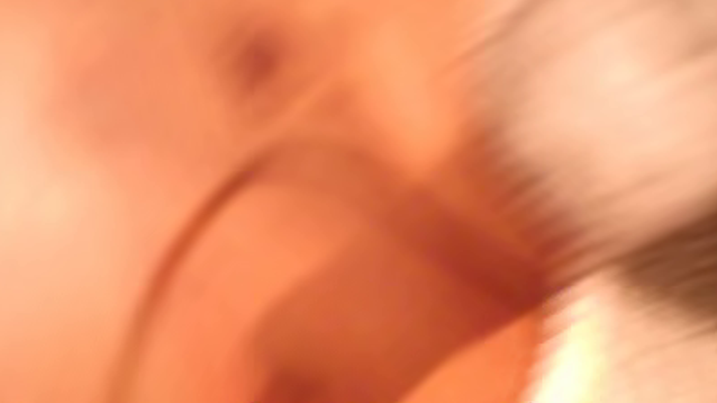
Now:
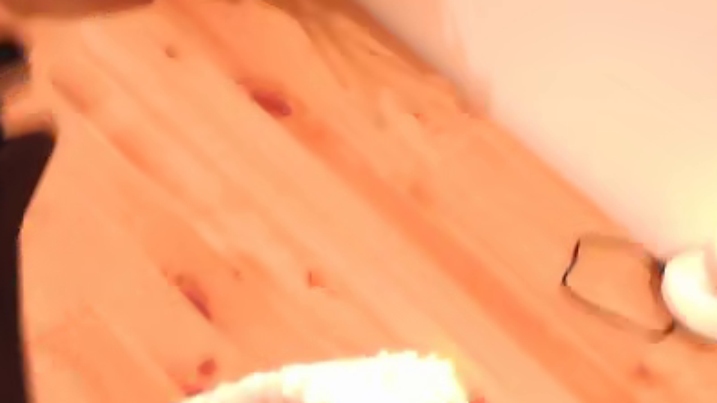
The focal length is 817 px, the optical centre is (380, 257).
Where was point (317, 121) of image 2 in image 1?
out of view
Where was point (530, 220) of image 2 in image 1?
out of view
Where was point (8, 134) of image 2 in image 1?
moved
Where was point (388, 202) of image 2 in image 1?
out of view
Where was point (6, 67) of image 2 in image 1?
moved
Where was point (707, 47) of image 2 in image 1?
out of view
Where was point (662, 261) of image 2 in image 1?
out of view
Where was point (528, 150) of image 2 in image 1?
out of view
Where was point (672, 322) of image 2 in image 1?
out of view
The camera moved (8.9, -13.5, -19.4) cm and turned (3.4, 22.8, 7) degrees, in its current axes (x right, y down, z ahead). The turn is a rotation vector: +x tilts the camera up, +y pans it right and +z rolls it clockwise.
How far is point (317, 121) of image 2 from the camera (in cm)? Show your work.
In image 1: out of view, so can't triangulate
Depth ≈ 71.2 cm
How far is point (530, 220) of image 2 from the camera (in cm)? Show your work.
In image 1: out of view, so can't triangulate
Depth ≈ 74.4 cm
